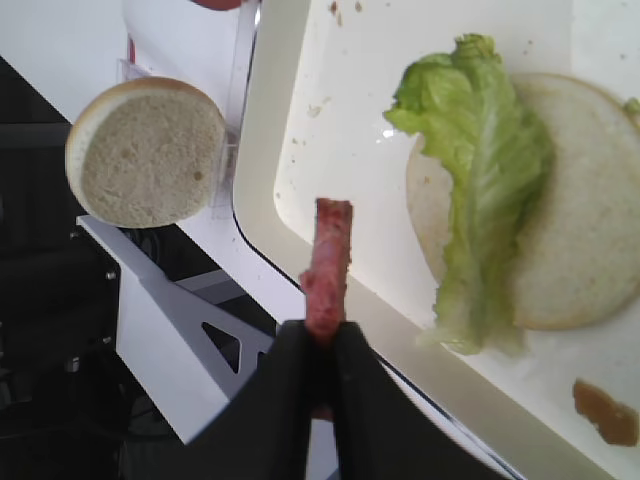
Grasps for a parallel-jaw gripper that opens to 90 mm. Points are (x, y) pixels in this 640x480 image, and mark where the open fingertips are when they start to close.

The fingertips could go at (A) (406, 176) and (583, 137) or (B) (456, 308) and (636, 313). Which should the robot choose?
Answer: A

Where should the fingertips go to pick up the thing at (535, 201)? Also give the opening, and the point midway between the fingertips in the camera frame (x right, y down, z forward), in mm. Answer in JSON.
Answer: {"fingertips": [[426, 202], [584, 184]], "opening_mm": 57, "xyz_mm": [62, -11, 174]}

